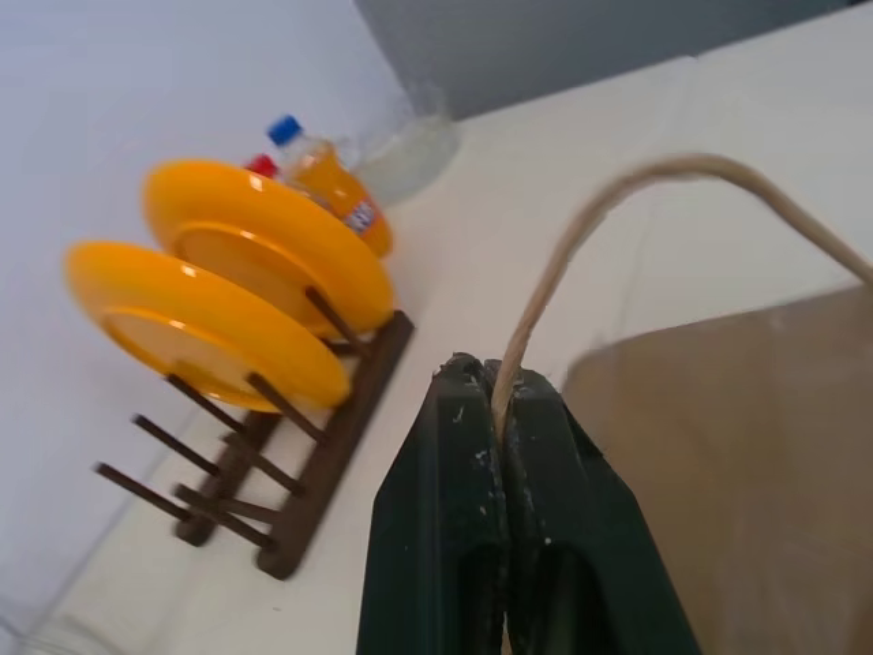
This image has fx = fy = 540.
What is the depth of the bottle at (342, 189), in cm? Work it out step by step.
True span ≈ 13.9 cm
Endpoints: (269, 131), (389, 227)
Span in pixels = √((389 − 269)² + (227 − 131)²) = 154 px
Distance = focal length × true span ÷ span in pixels = 540 × 13.9 ÷ 154 = 48.7 cm
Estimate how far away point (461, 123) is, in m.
0.675
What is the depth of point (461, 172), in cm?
58.2
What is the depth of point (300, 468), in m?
0.366
